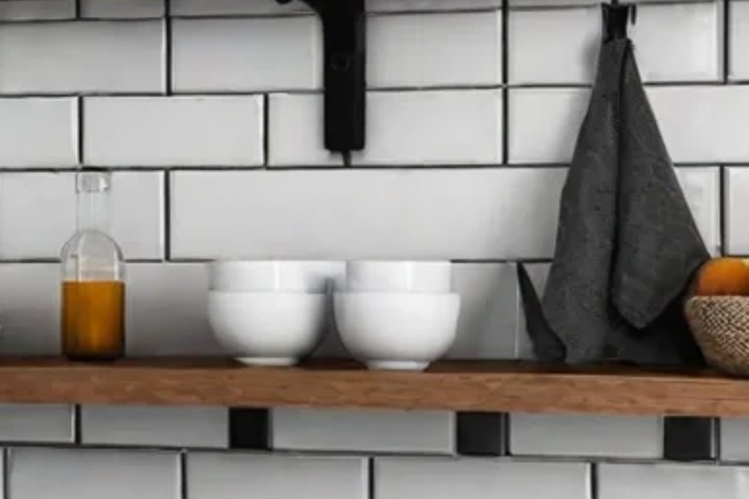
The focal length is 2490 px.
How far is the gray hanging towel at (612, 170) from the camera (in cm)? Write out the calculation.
Opposite edges: (624, 5), (585, 369)
Physical span ~ 35.1 cm
Span in the image = sqrt((624 - 585)**2 + (369 - 5)**2) = 366 px
Distance = focal length * physical span / span in the image = 2490 * 35.1 / 366 = 238.8 cm
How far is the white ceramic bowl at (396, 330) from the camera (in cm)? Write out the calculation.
Opposite edges: (336, 329), (457, 332)
Physical span ~ 11.3 cm
Span in the image = sqrt((457 - 336)**2 + (332 - 329)**2) = 121 px
Distance = focal length * physical span / span in the image = 2490 * 11.3 / 121 = 232.5 cm
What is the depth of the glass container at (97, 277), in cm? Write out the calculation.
Opposite edges: (93, 169), (92, 361)
Physical span ~ 19.3 cm
Span in the image = sqrt((93 - 92)**2 + (361 - 169)**2) = 192 px
Distance = focal length * physical span / span in the image = 2490 * 19.3 / 192 = 250.3 cm
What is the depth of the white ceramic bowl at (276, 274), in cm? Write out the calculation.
Opposite edges: (210, 276), (342, 276)
Physical span ~ 12.6 cm
Span in the image = 342 - 210 = 132 px
Distance = focal length * physical span / span in the image = 2490 * 12.6 / 132 = 237.7 cm
